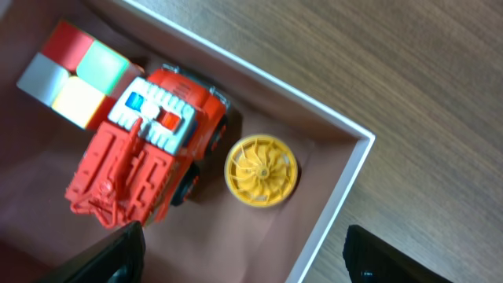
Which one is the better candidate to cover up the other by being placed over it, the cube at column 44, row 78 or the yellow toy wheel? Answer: the yellow toy wheel
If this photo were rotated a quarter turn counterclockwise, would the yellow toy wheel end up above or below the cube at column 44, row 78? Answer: above
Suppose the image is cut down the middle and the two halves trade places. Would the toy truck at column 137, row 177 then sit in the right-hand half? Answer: yes
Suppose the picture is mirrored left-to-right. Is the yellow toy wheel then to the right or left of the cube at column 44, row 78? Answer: left
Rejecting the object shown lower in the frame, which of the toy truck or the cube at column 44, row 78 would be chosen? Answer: the cube
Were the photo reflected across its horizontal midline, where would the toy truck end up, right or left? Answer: left
